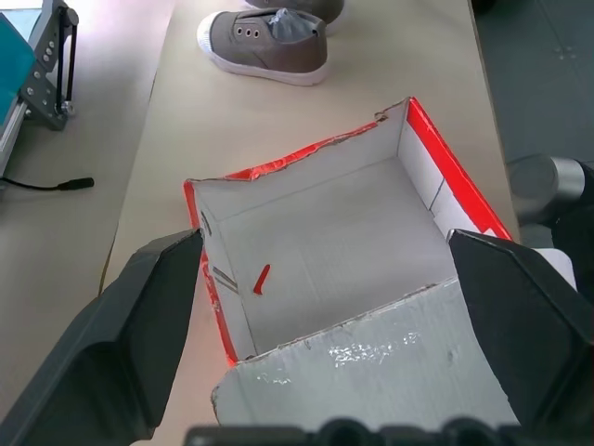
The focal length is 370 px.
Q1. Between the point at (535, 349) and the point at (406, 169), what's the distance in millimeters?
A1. ~272 millimeters

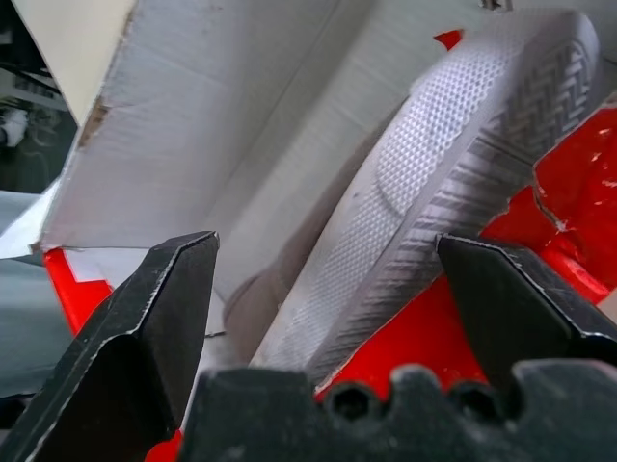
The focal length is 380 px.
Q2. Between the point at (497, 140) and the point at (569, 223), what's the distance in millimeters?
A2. ~27 millimeters

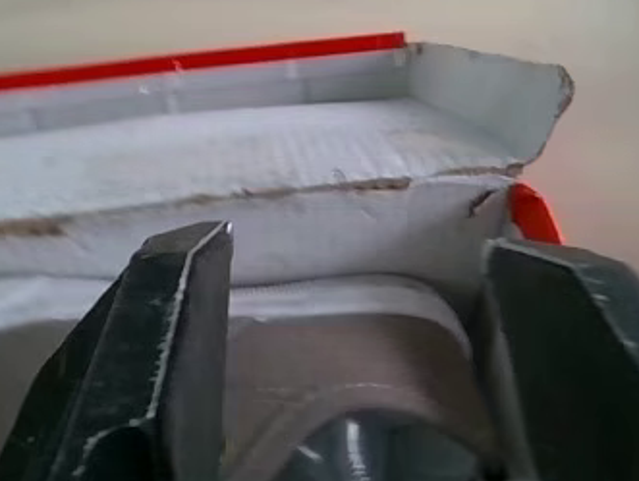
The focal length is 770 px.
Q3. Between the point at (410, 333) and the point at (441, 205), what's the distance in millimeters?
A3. ~31 millimeters

